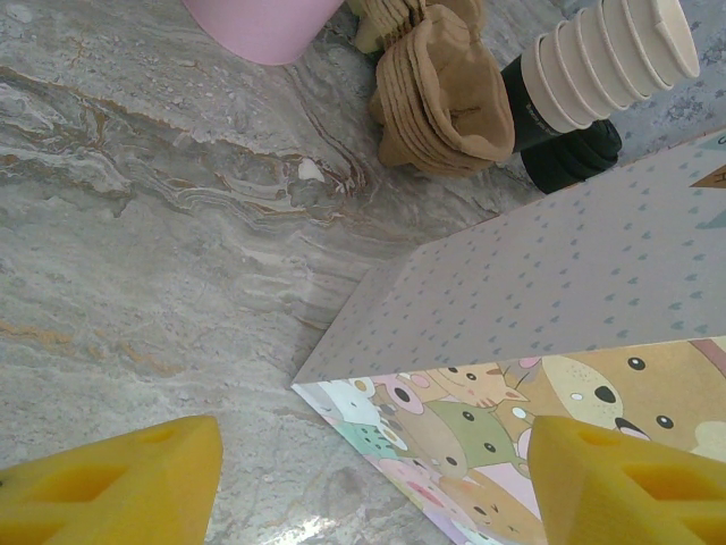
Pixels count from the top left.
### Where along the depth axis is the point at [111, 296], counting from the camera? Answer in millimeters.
225mm.

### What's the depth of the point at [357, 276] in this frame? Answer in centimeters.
32.8cm.

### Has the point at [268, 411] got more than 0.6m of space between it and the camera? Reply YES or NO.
NO.

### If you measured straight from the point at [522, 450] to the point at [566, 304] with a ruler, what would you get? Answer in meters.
0.066m.

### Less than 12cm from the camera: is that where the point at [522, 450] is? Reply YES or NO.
NO.

